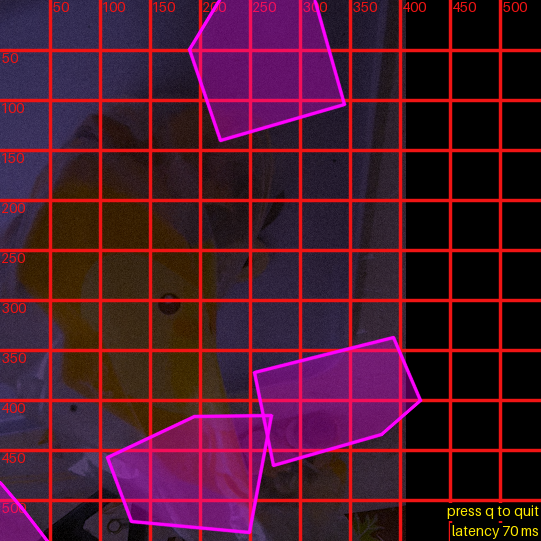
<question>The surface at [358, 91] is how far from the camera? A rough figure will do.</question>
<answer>20 cm</answer>
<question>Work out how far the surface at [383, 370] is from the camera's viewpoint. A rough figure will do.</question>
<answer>34 cm</answer>
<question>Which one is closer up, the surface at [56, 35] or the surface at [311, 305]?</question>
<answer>the surface at [56, 35]</answer>
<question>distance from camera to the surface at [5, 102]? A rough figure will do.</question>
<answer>19 cm</answer>
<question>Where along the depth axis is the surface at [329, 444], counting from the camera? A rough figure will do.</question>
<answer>35 cm</answer>
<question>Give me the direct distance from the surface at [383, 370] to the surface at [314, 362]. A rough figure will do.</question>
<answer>7 cm</answer>
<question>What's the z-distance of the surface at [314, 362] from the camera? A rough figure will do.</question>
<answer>31 cm</answer>
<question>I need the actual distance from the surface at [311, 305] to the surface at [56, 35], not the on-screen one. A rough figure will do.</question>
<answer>21 cm</answer>
